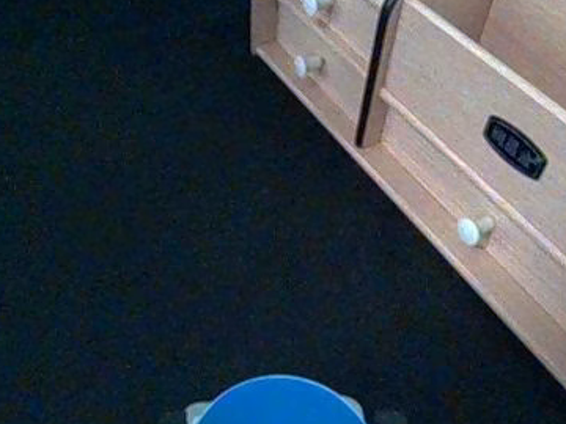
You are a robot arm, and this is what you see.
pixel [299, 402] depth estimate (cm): 15.2
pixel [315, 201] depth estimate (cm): 30.7
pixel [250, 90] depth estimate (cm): 36.5
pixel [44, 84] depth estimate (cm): 35.6
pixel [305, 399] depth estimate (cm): 15.2
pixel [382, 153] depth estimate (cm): 32.3
